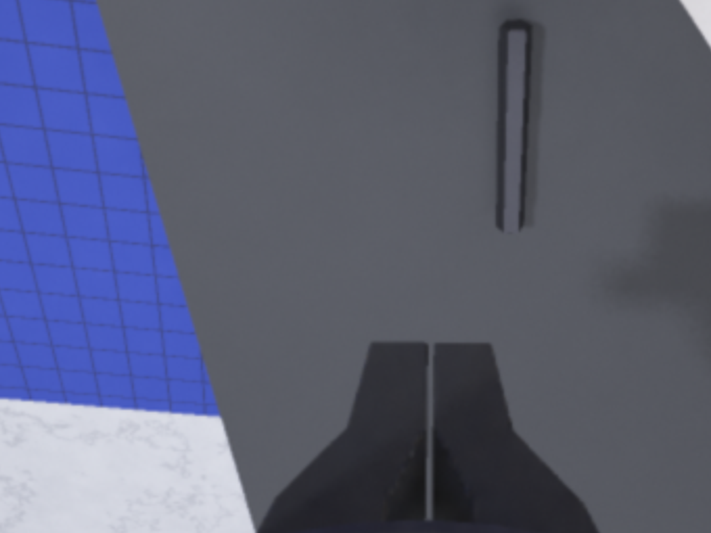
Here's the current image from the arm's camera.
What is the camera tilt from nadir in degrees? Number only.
42

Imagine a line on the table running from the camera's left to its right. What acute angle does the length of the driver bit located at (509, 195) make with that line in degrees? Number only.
84

